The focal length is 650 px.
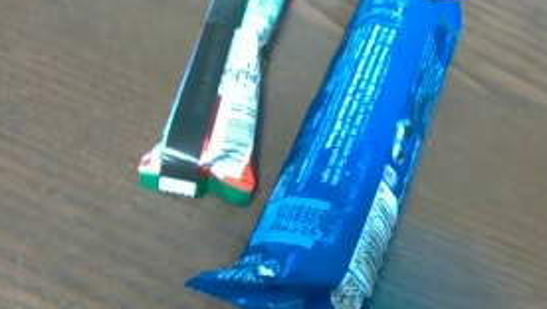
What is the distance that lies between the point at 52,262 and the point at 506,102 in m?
0.207

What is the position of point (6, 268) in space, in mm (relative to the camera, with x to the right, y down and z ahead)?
(-79, 35, 218)

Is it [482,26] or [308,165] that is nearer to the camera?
[308,165]

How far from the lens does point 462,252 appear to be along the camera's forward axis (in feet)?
0.808

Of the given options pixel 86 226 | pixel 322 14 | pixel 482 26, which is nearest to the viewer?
pixel 86 226

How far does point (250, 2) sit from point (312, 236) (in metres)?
0.122

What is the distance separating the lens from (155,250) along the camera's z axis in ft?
0.748

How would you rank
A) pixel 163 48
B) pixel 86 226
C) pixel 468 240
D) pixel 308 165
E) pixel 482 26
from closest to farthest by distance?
pixel 308 165, pixel 86 226, pixel 468 240, pixel 163 48, pixel 482 26

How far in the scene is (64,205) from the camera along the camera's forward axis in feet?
0.765

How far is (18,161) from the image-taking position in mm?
240

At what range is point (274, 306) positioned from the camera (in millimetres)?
202

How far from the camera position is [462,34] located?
0.324 meters

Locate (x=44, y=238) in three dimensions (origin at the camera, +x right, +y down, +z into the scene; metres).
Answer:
(-0.071, 0.027, 0.225)

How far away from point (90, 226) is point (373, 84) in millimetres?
107

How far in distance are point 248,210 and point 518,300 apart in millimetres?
109

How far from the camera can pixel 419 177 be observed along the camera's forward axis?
0.868ft

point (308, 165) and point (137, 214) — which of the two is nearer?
point (308, 165)

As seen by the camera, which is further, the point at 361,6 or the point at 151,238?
the point at 361,6

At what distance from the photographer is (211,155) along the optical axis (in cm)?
23.6

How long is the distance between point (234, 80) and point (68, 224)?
7.6 cm

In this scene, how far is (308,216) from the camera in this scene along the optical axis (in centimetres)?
19.5

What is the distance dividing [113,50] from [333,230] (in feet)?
0.433

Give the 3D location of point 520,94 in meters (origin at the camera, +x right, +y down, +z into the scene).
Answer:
(0.123, -0.031, 0.306)
